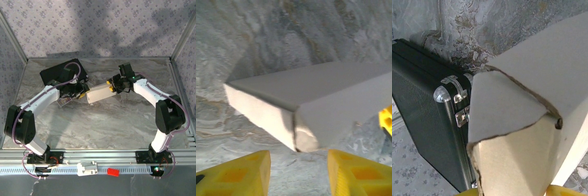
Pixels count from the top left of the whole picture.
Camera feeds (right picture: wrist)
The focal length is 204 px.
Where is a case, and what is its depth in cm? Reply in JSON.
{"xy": [415, 99], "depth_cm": 31.5}
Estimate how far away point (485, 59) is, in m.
0.26
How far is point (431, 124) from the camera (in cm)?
32.7
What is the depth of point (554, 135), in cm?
6.1
